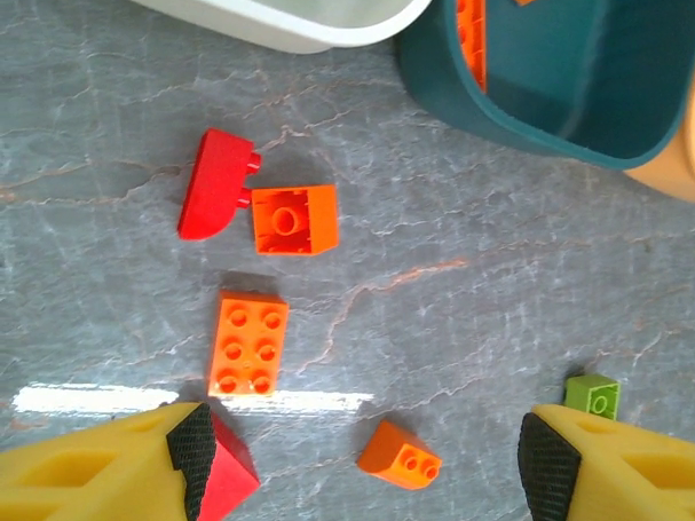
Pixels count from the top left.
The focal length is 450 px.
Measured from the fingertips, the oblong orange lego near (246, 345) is 13.2 cm away.
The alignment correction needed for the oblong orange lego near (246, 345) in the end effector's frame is 5.7 cm left and 5.8 cm down.
